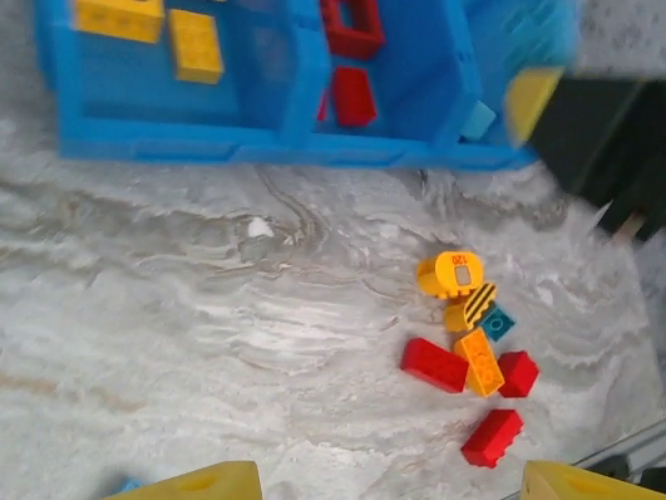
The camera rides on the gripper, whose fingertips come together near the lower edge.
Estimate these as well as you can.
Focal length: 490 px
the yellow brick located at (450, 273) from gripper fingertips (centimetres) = 39.5
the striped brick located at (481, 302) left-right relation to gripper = right
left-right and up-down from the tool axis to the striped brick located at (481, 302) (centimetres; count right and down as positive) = [9.2, 14.2]
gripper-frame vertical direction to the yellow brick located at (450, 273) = down
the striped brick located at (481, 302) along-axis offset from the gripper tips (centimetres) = 38.0
